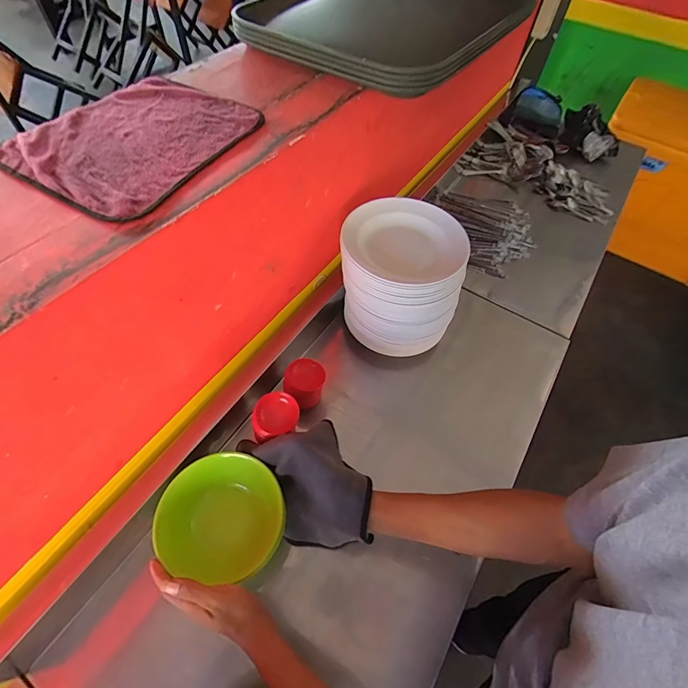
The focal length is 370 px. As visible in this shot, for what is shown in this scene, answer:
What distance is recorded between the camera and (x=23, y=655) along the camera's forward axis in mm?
515

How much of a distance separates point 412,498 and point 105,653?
19.29 inches

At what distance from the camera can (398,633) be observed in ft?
2.10

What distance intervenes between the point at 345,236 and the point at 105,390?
16.61 inches

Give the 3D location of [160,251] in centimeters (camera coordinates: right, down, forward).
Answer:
(-20.2, -10.2, 41.2)

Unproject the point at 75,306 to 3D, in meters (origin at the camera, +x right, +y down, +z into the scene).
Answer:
(-0.257, -0.036, 0.359)

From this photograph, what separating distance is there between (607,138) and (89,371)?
166.2 cm

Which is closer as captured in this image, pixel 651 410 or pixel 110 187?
pixel 110 187

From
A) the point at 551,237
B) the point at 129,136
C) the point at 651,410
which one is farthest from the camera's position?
the point at 651,410

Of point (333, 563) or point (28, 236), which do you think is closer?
point (28, 236)

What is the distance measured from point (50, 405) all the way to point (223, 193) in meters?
0.30

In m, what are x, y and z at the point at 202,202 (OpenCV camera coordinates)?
(-0.160, -0.160, 0.426)

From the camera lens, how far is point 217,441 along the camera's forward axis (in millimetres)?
738

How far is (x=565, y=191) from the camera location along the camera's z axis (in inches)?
47.04

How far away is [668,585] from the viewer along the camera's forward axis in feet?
0.83

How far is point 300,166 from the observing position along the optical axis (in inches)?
22.12

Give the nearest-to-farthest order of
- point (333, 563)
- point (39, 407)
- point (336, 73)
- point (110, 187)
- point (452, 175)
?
point (39, 407)
point (110, 187)
point (336, 73)
point (333, 563)
point (452, 175)

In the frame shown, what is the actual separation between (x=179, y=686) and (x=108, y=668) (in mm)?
104

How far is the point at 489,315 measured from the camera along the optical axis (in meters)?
0.92

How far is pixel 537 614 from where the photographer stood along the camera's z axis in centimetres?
51.0

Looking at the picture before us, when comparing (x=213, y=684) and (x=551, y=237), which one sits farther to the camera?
(x=551, y=237)

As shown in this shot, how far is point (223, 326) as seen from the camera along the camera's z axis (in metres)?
0.59

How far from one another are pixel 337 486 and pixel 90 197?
45.3 cm
